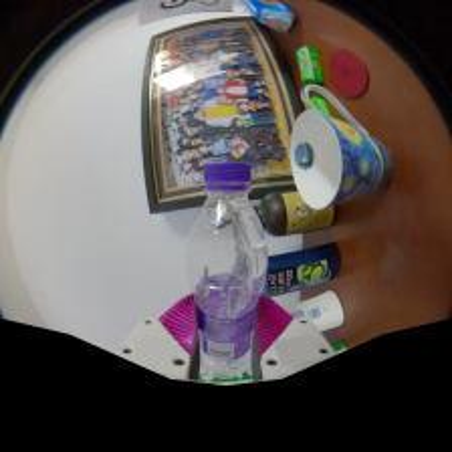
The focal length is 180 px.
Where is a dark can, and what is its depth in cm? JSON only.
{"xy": [303, 210], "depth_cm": 24.4}
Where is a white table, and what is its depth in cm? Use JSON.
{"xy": [81, 243], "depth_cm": 41.7}
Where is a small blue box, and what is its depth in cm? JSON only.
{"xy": [307, 265], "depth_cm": 25.5}
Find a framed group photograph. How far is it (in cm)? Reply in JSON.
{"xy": [218, 105], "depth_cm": 30.0}
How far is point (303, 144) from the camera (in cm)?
17.1
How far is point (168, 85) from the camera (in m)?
0.29
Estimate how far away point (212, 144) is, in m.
0.32
